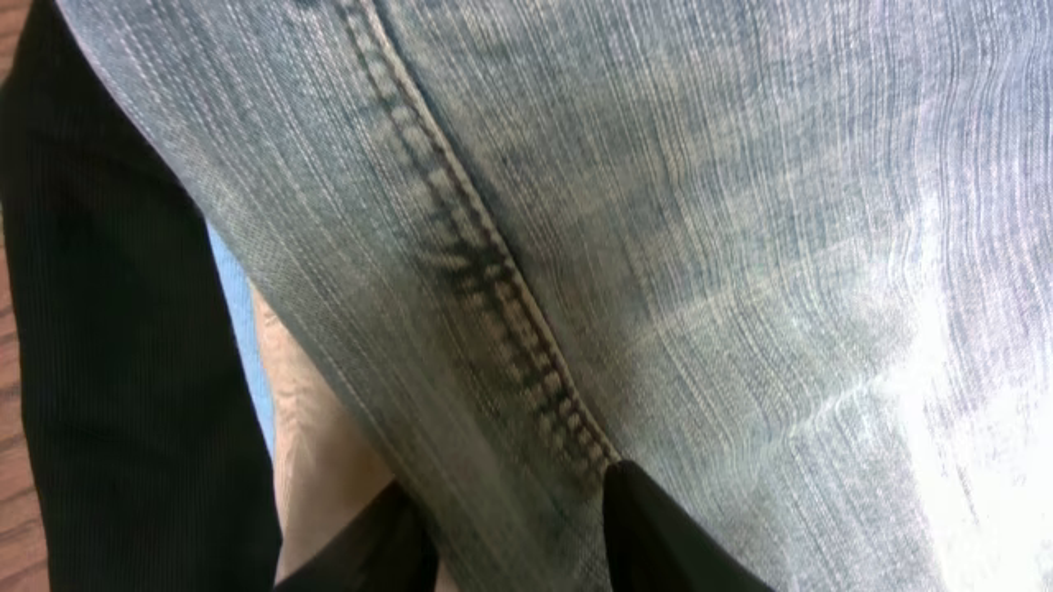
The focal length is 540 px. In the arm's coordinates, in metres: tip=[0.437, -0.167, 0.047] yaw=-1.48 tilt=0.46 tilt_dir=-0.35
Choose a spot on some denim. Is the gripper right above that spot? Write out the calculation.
Denim: at (642, 231)
Where the gripper would land: (519, 486)
Offset right in the picture ≈ 0.020 m
Offset up in the picture ≈ 0.045 m
Picture right, in the arm's axes = (cos(yaw), sin(yaw)) = (cos(-1.48), sin(-1.48)) = (0.091, -0.996)
Picture up, in the arm's axes = (-sin(yaw), cos(yaw)) = (0.996, 0.091)
Move = offset right × picture right + offset up × picture up = 0.020 × (0.091, -0.996) + 0.045 × (0.996, 0.091) = (0.047, -0.016) m
Target = tip + move = (0.437, -0.167) + (0.047, -0.016) = (0.484, -0.183) m
Length of the move = √(0.047² + (-0.016)²) = 0.050 m
Lined up (within 0.02 m)? 0.050 ≥ 0.02, so no
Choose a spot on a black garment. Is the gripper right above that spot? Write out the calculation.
Black garment: at (148, 453)
Where the gripper would land: (519, 486)
Offset right in the picture ≈ -0.079 m
Offset up in the picture ≈ -0.003 m
Picture right, in the arm's axes = (cos(yaw), sin(yaw)) = (cos(-1.48), sin(-1.48)) = (0.091, -0.996)
Picture up, in the arm's axes = (-sin(yaw), cos(yaw)) = (0.996, 0.091)
Move = offset right × picture right + offset up × picture up = -0.079 × (0.091, -0.996) + (-0.003) × (0.996, 0.091) = (-0.010, 0.078) m
Target = tip + move = (0.437, -0.167) + (-0.010, 0.078) = (0.427, -0.089) m
Length of the move = √((-0.010)² + 0.078²) = 0.079 m
Lined up (within 0.02 m)? 0.079 ≥ 0.02, so no
